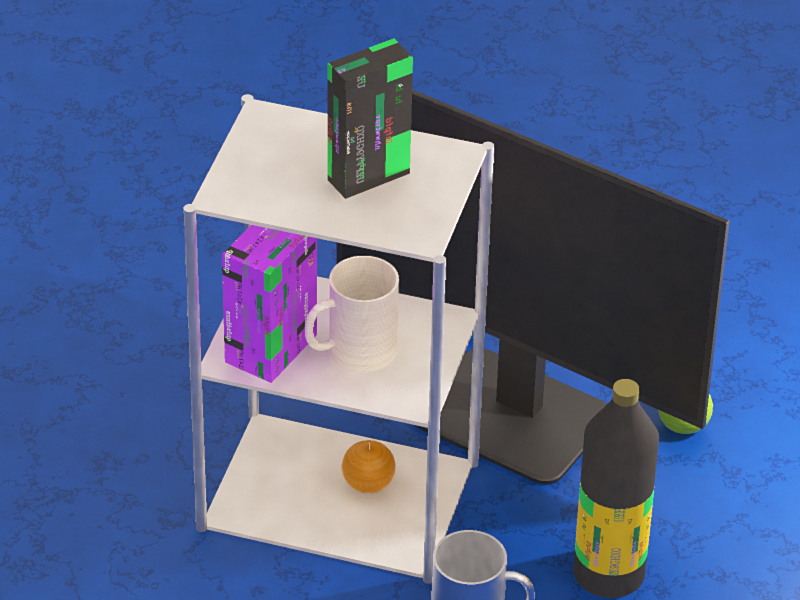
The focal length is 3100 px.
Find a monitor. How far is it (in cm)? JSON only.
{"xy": [569, 295], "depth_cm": 378.2}
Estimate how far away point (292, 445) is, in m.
3.931
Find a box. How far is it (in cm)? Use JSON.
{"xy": [267, 299], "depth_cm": 355.5}
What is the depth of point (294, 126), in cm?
358.9
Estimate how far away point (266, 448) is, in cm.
392.6
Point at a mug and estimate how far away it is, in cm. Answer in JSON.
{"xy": [360, 314], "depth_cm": 359.7}
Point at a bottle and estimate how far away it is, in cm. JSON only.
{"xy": [616, 496], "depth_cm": 363.7}
